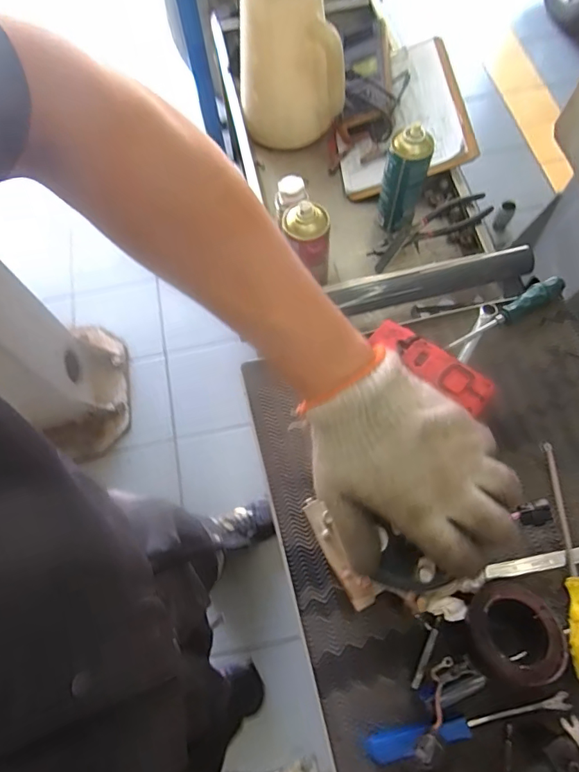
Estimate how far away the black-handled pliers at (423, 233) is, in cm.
75.4
